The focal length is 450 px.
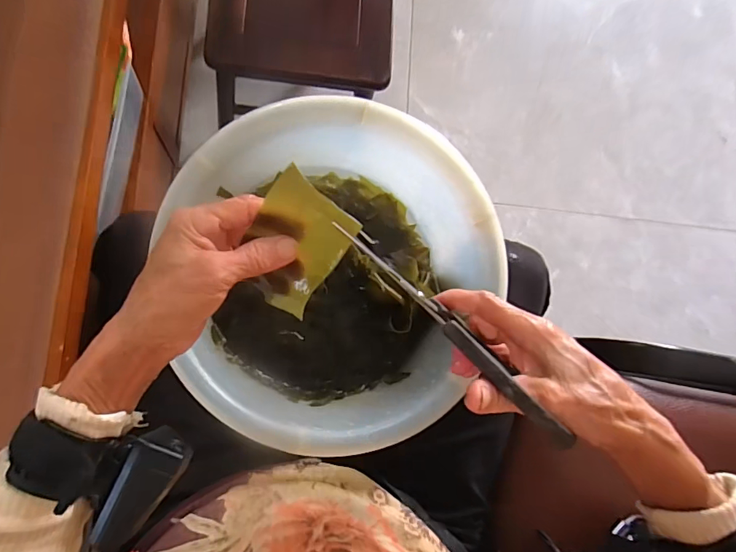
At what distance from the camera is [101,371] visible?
0.242 m

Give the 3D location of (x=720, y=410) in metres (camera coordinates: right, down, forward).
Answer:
(0.417, 0.162, 0.586)

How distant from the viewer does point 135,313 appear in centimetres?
24.0

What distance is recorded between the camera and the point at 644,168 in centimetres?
107.4

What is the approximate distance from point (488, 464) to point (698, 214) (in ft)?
3.127

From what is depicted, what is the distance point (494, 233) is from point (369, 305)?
150 millimetres

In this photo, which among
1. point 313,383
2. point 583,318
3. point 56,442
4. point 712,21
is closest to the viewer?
point 56,442

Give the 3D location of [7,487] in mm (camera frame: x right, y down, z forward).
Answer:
(-192, 113, 221)

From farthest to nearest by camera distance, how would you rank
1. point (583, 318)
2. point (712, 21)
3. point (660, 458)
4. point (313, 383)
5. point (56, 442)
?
point (712, 21) > point (583, 318) > point (313, 383) > point (660, 458) > point (56, 442)

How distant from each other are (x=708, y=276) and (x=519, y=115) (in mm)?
565

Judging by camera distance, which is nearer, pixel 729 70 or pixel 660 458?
pixel 660 458

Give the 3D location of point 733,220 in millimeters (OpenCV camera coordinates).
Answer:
(822, -124, 1116)

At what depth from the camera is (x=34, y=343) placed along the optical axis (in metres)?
0.344

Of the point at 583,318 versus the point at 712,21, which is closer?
the point at 583,318

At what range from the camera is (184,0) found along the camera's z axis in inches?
28.32

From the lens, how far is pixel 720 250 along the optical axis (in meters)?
1.108

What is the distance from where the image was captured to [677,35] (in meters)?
1.132

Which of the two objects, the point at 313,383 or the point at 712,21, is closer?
the point at 313,383

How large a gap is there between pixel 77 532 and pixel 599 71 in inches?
48.68

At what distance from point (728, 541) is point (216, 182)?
1.470ft

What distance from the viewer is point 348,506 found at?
391mm

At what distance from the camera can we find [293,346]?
49.1cm

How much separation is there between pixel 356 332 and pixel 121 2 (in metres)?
0.397
